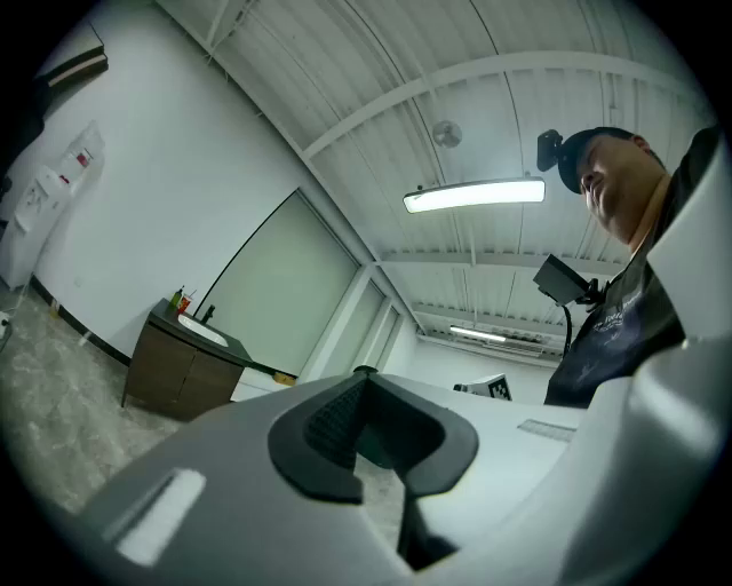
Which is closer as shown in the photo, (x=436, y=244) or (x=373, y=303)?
(x=436, y=244)

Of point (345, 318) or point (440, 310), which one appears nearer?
point (345, 318)

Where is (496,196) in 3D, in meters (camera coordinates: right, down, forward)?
(0.965, -0.686, 0.973)

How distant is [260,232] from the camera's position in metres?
1.57

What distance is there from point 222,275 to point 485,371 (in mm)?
4894

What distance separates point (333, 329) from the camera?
7.699 feet

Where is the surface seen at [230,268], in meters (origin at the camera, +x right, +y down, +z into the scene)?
(-1.266, -0.213, 1.395)

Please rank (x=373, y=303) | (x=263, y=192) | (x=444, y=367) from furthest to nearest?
(x=444, y=367) > (x=373, y=303) > (x=263, y=192)

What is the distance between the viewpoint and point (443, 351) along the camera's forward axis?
4009 mm

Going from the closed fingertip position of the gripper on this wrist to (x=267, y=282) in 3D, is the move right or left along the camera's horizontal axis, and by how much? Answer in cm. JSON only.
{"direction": "left", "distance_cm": 104.3}

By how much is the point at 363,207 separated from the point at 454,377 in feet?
13.15

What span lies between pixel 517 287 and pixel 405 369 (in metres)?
3.27

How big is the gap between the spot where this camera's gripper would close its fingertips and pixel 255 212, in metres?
1.83

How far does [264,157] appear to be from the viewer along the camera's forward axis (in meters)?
1.33

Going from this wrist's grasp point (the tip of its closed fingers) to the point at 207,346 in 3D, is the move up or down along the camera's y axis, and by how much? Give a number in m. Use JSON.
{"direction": "down", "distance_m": 0.297}

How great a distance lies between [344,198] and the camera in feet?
6.46

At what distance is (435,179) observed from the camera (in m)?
1.38

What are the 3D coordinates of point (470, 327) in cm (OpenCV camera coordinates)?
(231.6, 80.8, 334.9)

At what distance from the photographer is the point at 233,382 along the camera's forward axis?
0.98 m

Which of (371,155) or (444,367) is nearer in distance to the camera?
(371,155)

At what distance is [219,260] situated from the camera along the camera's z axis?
121.8cm

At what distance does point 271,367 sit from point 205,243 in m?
1.51

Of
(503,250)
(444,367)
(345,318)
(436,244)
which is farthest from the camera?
(444,367)

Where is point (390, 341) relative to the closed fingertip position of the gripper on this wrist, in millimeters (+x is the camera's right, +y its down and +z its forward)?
(588, 1081, 3611)

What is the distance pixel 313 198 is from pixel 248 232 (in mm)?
891

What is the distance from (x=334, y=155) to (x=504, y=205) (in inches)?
70.06

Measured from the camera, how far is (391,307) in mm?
3749
